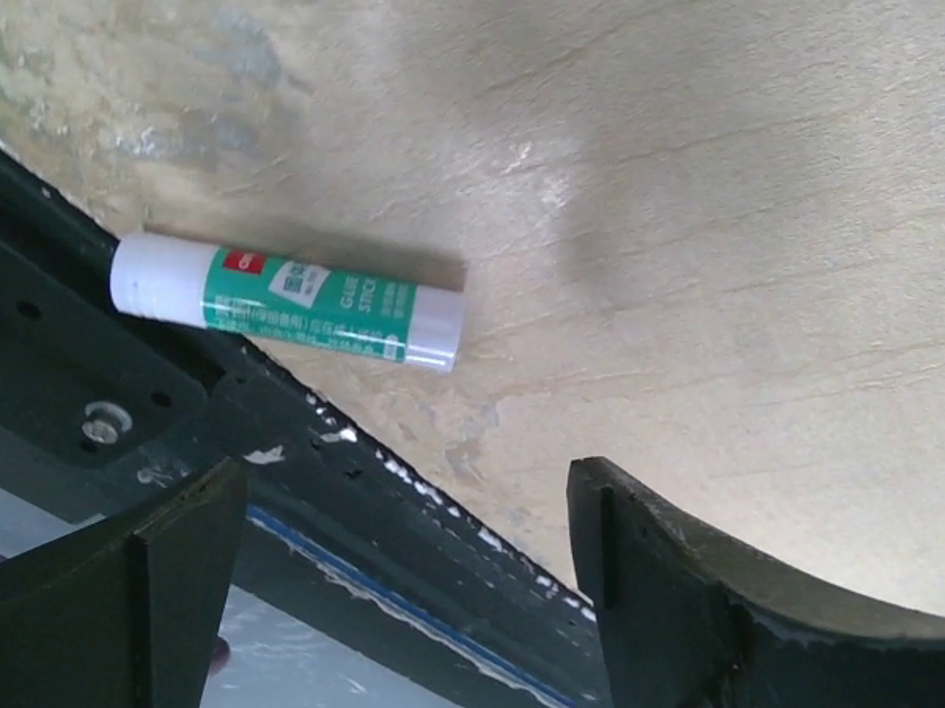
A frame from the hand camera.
Width of the glue stick at (202, 285) please.
0.018 metres
What's the biggest dimension of the glue stick at (202, 285)?
0.080 metres
Report the depth value at the glue stick at (202, 285).
0.153 metres
